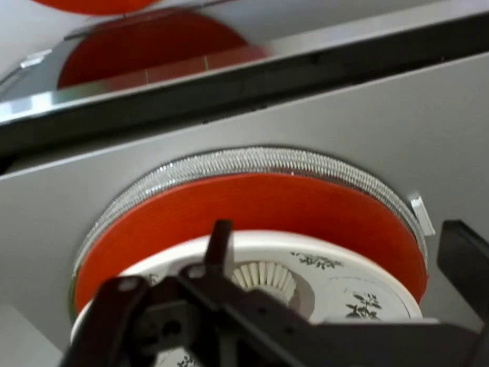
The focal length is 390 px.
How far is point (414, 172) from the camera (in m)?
0.354
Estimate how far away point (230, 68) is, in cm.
28.6
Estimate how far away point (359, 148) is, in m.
0.333
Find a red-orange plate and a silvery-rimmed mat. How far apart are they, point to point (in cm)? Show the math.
Red-orange plate: pixel (276, 202), depth ≈ 33.9 cm
Silvery-rimmed mat: pixel (265, 158), depth ≈ 32.3 cm
Gap in the image plane ≈ 3.9 cm
Depth gap = 33.9 − 32.3 = 1.6 cm
Total distance = √(gap in the image plane² + depth gap²) = √(3.9² + 1.6²) = 4.2 cm
